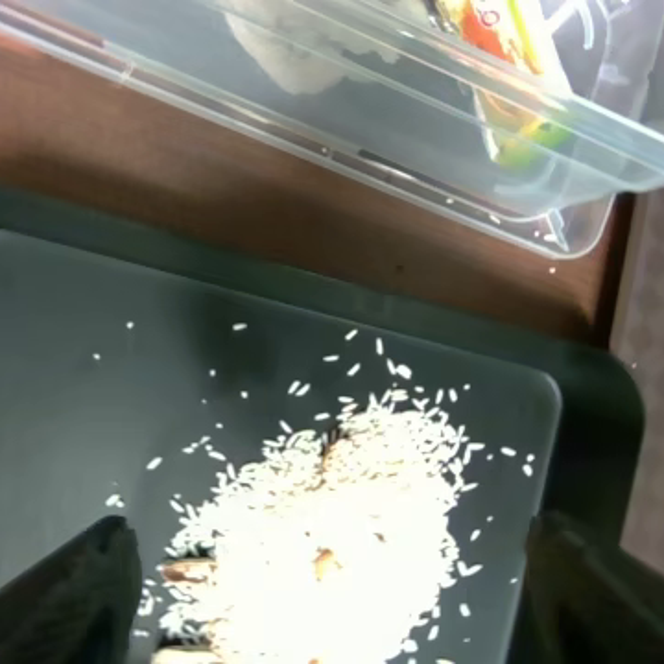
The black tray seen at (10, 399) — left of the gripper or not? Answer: yes
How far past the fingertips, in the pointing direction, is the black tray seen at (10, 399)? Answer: To be level with the black tray seen at (10, 399), the gripper must still advance 11.4 cm.
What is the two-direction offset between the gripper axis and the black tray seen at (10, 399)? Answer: To line the gripper up with the black tray seen at (10, 399) in its own frame, it should move 11.5 cm to the left and 4.6 cm down.
